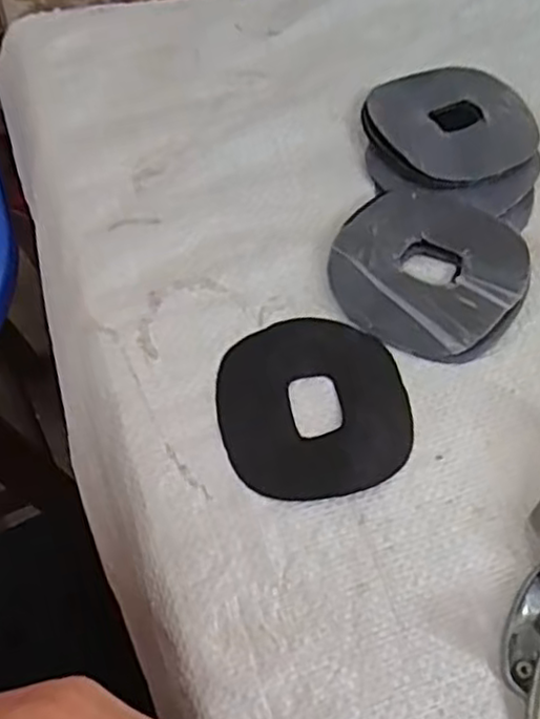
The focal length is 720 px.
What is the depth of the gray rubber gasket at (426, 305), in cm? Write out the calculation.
Opposite edges: (327, 276), (531, 276)
Real span ≈ 9.1 cm
Apparent span = 531 − 327 = 204 px
Depth = focal length × real span / apparent span = 720 × 9.1 / 204 = 32.1 cm
